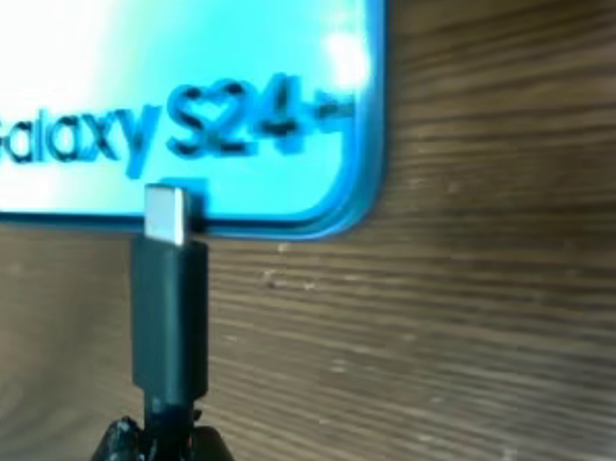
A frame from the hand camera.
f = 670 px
If I'm looking through this camera, how far away is point <332, 367>? Tell me briefly. That's 8.1 inches.
If I'm looking through this camera, how far away is point <254, 23>? Tell me briefly. That's 3.1 inches.
If I'm looking through this camera, how far away is point <415, 13>? Tell me briefly. That's 8.7 inches.
